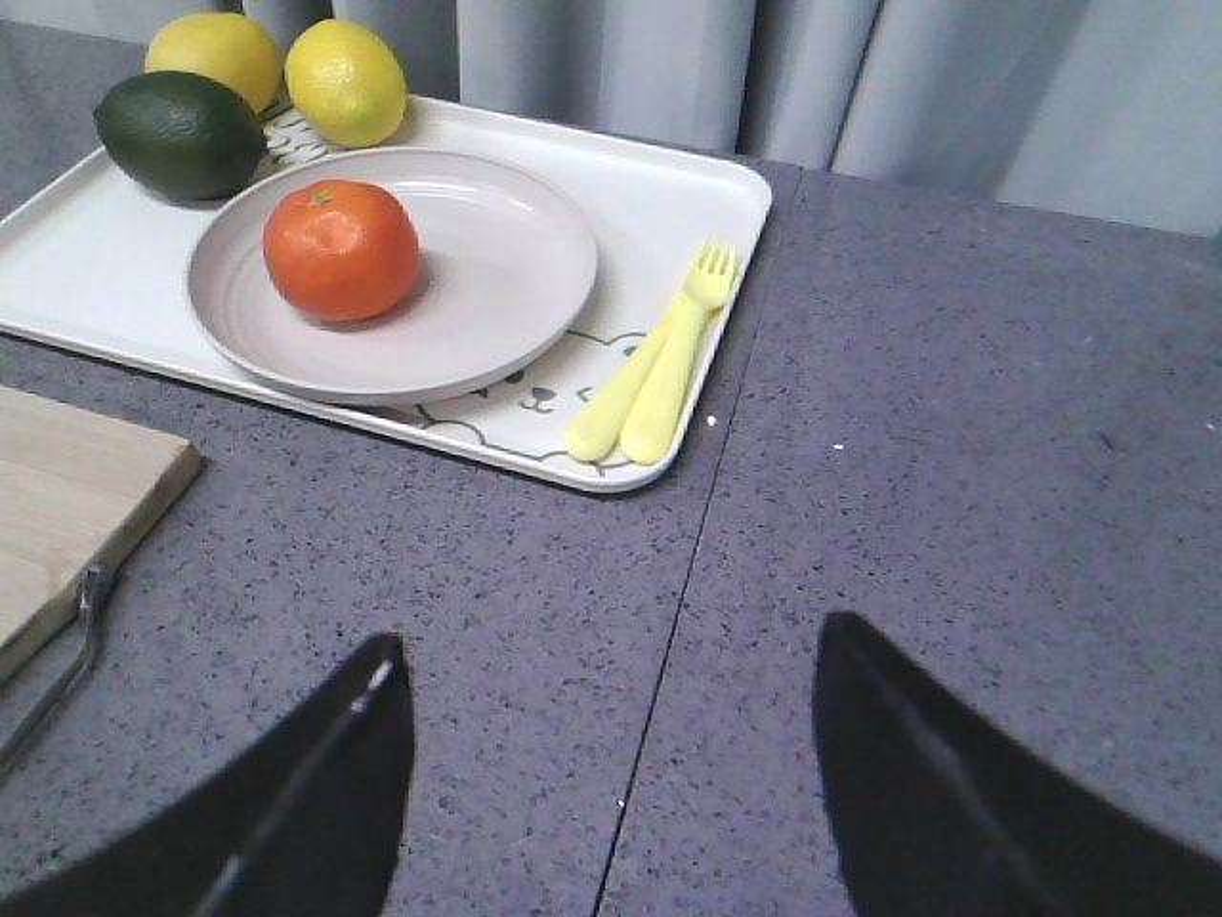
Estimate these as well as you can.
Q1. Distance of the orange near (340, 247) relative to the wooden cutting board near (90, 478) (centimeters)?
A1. About 14.1 centimeters apart.

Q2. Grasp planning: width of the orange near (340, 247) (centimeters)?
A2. I'd estimate 6.9 centimeters.

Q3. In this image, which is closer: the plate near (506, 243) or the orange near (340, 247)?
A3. The orange sits closer.

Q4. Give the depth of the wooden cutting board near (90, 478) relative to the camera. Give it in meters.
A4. It's roughly 0.378 meters from the lens.

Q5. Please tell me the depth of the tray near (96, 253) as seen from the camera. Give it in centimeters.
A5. That's 49.8 centimeters.

